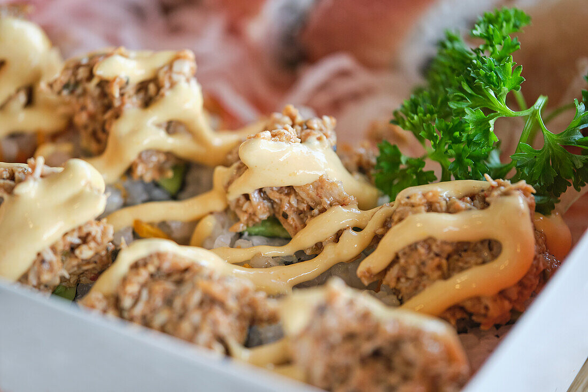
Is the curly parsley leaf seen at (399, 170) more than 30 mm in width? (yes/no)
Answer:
No
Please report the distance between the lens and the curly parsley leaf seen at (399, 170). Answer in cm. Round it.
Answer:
Roughly 14 cm.
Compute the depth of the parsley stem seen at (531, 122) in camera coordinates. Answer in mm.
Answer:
The camera is 128 mm from the parsley stem seen at (531, 122).
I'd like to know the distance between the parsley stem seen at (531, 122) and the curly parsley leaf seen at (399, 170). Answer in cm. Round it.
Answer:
3 cm
